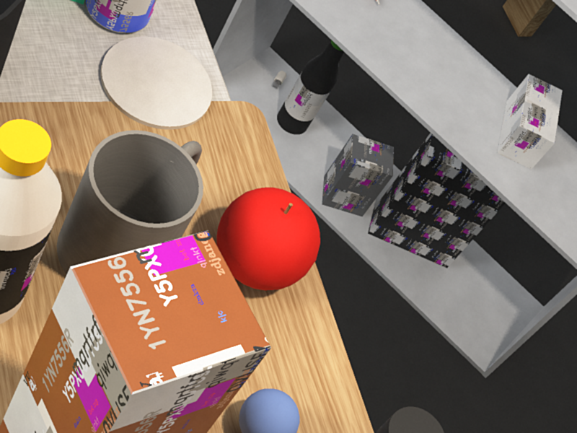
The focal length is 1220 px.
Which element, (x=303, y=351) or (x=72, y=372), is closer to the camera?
(x=72, y=372)

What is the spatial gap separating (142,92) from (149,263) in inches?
14.09

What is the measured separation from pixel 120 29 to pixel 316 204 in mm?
1168

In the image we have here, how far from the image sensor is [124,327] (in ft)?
1.898

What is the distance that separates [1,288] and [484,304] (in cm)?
147.6

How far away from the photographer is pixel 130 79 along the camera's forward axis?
3.090 feet

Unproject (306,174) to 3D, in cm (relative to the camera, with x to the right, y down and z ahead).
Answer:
(3.1, -7.4, 214.0)

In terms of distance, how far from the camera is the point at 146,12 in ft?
3.142

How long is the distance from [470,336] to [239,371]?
150.5cm

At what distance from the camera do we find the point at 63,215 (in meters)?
0.855

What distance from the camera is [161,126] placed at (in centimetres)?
92.9

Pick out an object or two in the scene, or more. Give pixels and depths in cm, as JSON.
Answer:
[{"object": "mug", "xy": [137, 191], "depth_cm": 85.1}]

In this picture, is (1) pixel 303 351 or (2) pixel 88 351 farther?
(1) pixel 303 351

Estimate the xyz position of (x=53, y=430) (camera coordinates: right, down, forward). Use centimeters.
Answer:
(-12.6, 11.4, 65.4)

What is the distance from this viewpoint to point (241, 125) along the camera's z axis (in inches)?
37.95

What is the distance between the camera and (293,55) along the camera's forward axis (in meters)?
2.306

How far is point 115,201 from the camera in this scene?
86.2 centimetres

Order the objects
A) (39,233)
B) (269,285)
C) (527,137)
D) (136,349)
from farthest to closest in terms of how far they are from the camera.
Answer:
(527,137), (269,285), (39,233), (136,349)
